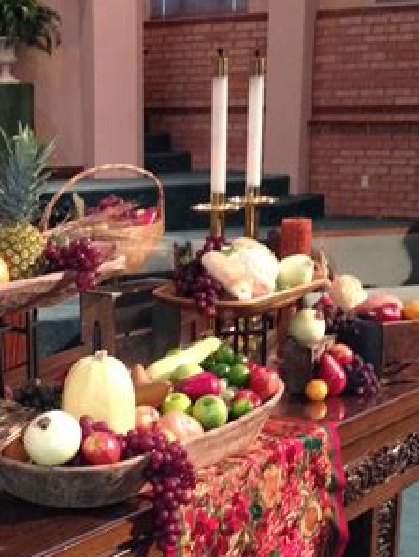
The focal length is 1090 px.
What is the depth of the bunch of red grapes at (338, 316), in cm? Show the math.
Edges: (317, 304), (354, 331)
Actual size ~ 8.3 cm
Size in the image = sqrt((354 - 317)**2 + (331 - 304)**2) = 46 px
Depth = focal length * actual size / size in the image = 1090 * 8.3 / 46 = 196.7 cm
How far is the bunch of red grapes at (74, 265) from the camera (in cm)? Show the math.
Edges: (43, 261), (102, 261)
Actual size ~ 8.5 cm
Size in the image = 102 - 43 = 59 px
Depth = focal length * actual size / size in the image = 1090 * 8.5 / 59 = 157.0 cm
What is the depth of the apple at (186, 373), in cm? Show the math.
Edges: (170, 381), (201, 366)
Actual size ~ 5.3 cm
Size in the image = sqrt((201 - 170)**2 + (381 - 366)**2) = 34 px
Depth = focal length * actual size / size in the image = 1090 * 5.3 / 34 = 169.9 cm
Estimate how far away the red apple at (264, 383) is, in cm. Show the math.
Edges: (263, 366), (263, 402)
Actual size ~ 5.5 cm
Size in the image = 402 - 366 = 36 px
Depth = focal length * actual size / size in the image = 1090 * 5.5 / 36 = 166.5 cm
